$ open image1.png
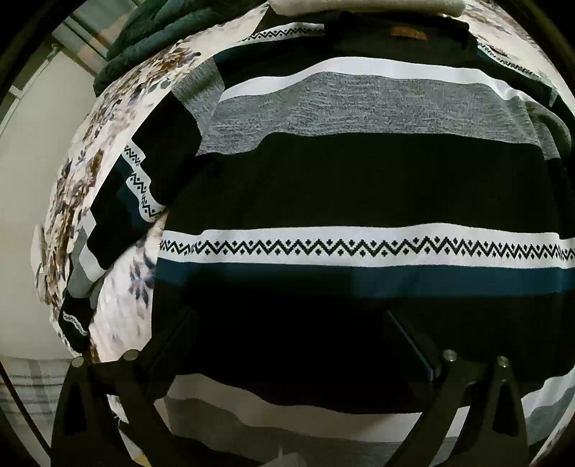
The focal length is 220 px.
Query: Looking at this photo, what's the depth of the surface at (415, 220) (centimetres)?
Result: The distance from the camera to the surface at (415, 220) is 10.1 cm.
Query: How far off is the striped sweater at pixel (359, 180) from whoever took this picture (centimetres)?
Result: The distance between the camera and the striped sweater at pixel (359, 180) comes out to 11.5 cm.
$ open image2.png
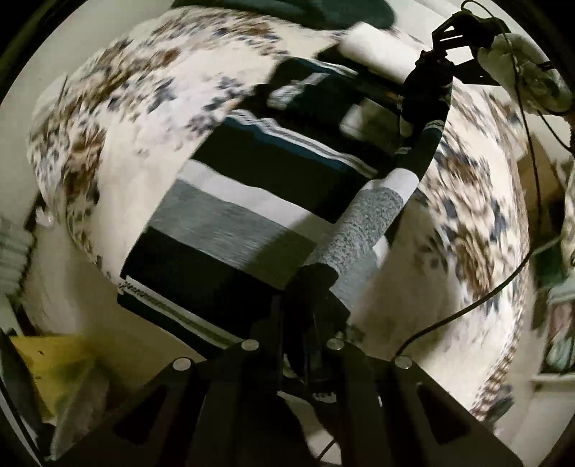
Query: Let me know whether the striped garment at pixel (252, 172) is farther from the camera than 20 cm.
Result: yes
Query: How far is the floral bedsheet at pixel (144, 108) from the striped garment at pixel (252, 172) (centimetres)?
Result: Measured in 3D, the distance from the floral bedsheet at pixel (144, 108) to the striped garment at pixel (252, 172) is 26.2 cm.
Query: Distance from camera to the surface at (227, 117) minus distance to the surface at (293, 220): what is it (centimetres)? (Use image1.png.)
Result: Relative to the camera, the surface at (227, 117) is deeper than the surface at (293, 220) by 5.0 cm.
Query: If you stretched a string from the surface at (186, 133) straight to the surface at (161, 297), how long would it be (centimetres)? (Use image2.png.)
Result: A straight line from the surface at (186, 133) to the surface at (161, 297) would be 22.4 cm long.
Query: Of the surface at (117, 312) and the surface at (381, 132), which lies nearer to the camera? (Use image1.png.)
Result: Weighing the surface at (117, 312) against the surface at (381, 132) for camera distance, the nearer is the surface at (381, 132).
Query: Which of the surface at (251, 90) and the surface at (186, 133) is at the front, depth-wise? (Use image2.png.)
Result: The surface at (251, 90) and the surface at (186, 133) differ in depth, and the closer of them is the surface at (186, 133).
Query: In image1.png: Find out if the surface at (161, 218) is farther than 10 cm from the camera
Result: yes
